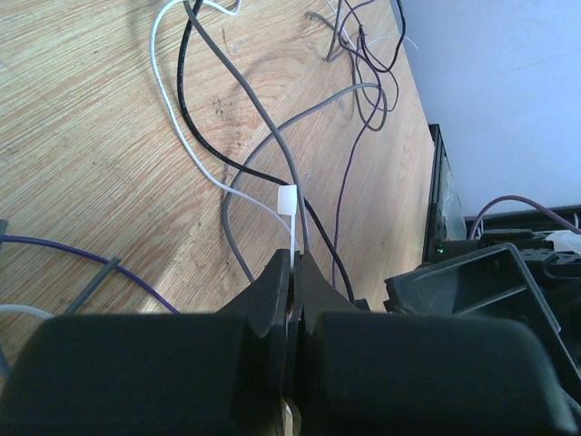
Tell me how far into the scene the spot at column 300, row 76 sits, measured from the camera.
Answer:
Seen from the camera, the spot at column 300, row 76 lies at a depth of 10.5 in.
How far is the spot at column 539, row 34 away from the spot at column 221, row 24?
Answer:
The real-world distance between the spot at column 539, row 34 and the spot at column 221, row 24 is approximately 22.6 in.
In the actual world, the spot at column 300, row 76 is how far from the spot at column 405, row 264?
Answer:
The real-world distance between the spot at column 300, row 76 and the spot at column 405, row 264 is approximately 10.6 in.
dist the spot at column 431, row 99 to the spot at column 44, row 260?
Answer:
A straight line from the spot at column 431, row 99 to the spot at column 44, row 260 would be 27.4 in long.
